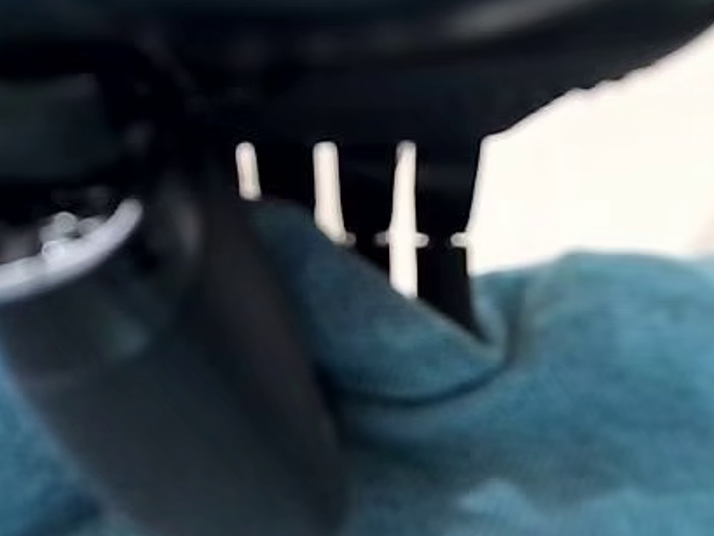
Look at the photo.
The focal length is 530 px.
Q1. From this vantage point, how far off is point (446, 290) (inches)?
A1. 4.3 in.

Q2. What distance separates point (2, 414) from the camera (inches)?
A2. 3.3 in.

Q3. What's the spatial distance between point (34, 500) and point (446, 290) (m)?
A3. 0.081 m.

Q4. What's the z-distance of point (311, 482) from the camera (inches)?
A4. 3.5 in.

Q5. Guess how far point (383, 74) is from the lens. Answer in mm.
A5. 64 mm.

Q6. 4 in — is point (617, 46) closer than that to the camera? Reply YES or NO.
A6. YES.

